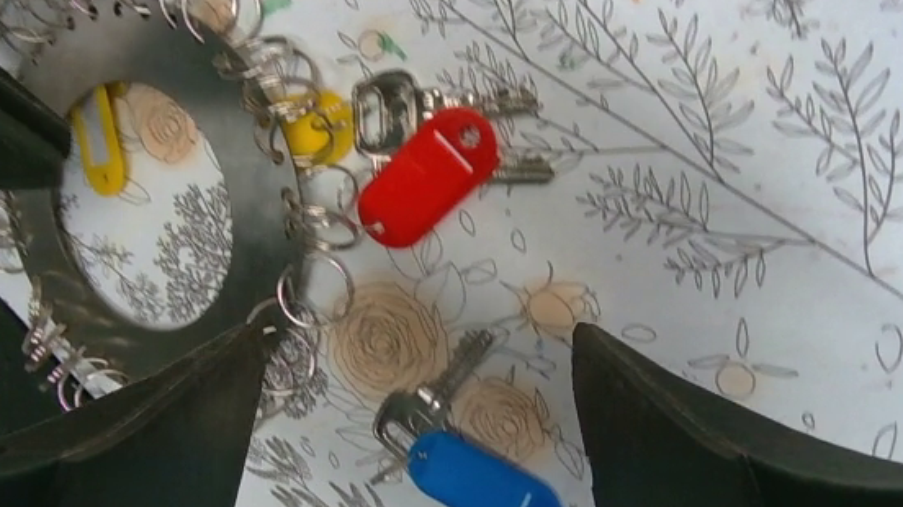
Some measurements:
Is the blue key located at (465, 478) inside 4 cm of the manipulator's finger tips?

No.

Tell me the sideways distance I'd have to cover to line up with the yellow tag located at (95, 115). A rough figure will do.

Lining my fingers up with the yellow tag located at (95, 115) takes a sideways move of 11 cm to the left.

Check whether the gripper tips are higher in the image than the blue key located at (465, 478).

Yes.

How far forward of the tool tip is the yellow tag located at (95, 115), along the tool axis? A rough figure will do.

The fingertips would draw even with the yellow tag located at (95, 115) after a forward move of 10 cm.

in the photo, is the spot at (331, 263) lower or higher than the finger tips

In the photo, the spot at (331, 263) appears higher than the finger tips.

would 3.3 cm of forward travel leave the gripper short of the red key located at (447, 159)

Yes.

